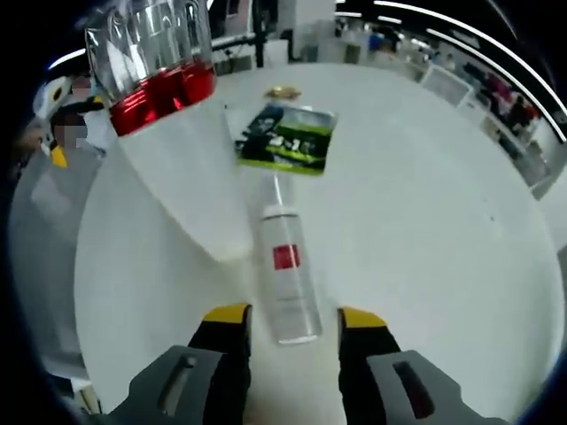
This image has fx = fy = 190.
Query: How far is it from pixel (373,73) over to pixel (250,163)?
[A] 67 cm [B] 36 cm
Result: A
Query: What's the z-distance of pixel (250,163) from the camera?
[A] 19 cm [B] 30 cm
Result: A
Query: Depth reading at pixel (218,191)?
[A] 12 cm [B] 7 cm
Result: B
Query: Out of pixel (373,73) and pixel (295,189), which one is the farther away?
[A] pixel (373,73) [B] pixel (295,189)
Result: A
Query: Pixel (356,275) and pixel (359,197): how much farther off is the second one? (Unit: centimetres) A rough figure will do.
Result: 4 cm
Query: How far from the camera would you say pixel (320,196) is?
[A] 10 cm [B] 50 cm [C] 17 cm [D] 29 cm
Result: C
Query: Determine the distance from pixel (359,197) to pixel (356,275).
[A] 4 cm [B] 3 cm [C] 8 cm [D] 5 cm
Result: C
